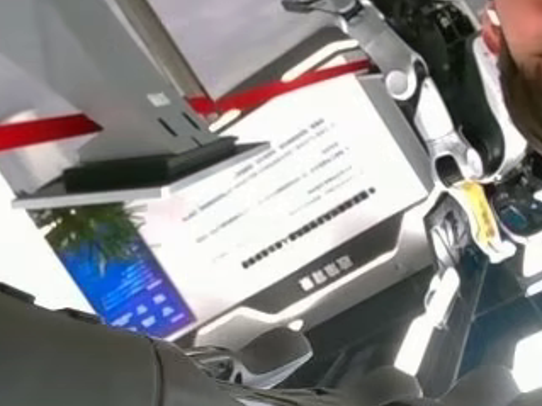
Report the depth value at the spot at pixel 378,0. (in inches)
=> 77.1in
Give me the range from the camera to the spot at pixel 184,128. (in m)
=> 1.470m
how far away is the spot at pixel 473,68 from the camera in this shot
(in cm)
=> 195.5cm
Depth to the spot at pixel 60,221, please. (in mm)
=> 4304mm
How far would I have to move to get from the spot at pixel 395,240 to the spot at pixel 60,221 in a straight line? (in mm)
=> 3227mm
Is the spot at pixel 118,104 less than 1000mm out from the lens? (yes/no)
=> no
